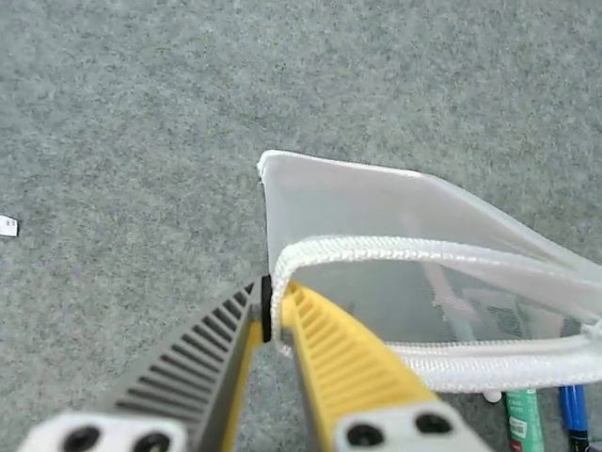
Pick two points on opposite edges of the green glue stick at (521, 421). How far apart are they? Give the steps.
Real span ≈ 2.2 cm
Edges: (508, 424), (539, 419)
Span in the image = sqrt((539 - 508)^2 + (424 - 419)^2) = 31 px
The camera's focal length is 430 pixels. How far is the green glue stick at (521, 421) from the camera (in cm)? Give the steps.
Distance = focal length * real span / span in the image = 430 * 2.2 / 31 = 30.5 cm
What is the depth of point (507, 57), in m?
0.34
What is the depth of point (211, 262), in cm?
29.9
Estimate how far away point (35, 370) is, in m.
0.28
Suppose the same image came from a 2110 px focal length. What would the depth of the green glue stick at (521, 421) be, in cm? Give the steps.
Distance = focal length * real span / span in the image = 2110 * 2.2 / 31 = 149.7 cm
